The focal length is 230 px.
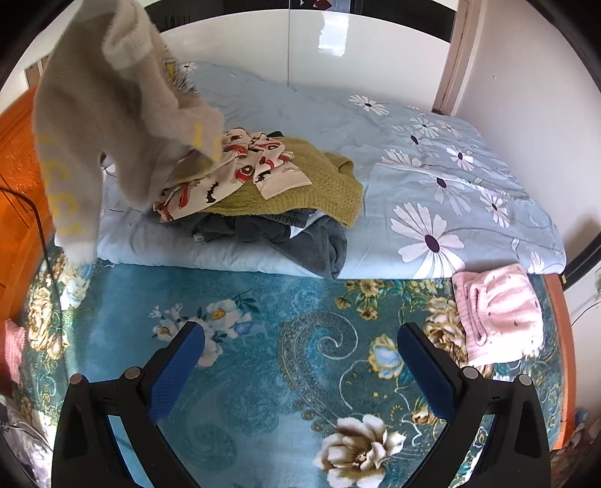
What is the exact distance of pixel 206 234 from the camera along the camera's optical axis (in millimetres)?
457

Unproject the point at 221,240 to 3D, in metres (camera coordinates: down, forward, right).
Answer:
(-0.035, 0.467, -0.165)

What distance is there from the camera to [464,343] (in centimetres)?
41.8

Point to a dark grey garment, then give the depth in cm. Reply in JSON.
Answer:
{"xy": [293, 237], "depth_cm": 44.1}

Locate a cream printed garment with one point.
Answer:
[240,165]

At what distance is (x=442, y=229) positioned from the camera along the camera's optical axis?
0.520 meters

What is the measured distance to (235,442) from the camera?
0.310 metres

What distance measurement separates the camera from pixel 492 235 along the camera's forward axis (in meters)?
0.528

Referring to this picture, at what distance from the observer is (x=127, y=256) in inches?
17.44

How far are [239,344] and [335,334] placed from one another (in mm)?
188

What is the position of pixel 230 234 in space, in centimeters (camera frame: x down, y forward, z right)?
(-4.5, 46.0, -14.3)

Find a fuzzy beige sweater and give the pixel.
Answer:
(113,105)

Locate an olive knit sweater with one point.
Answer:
(301, 191)

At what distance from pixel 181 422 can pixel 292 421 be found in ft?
0.691

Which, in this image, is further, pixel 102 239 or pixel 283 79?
pixel 283 79

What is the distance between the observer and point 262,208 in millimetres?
387

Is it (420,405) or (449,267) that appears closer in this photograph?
(420,405)

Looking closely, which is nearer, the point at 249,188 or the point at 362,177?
the point at 249,188

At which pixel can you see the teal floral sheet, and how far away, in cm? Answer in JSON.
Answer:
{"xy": [263, 300], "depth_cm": 45.6}

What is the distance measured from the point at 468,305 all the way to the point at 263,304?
1.534 feet

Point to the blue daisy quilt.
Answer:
[432, 169]

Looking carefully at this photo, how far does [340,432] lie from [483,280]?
17.96 inches

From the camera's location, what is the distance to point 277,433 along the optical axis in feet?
1.091
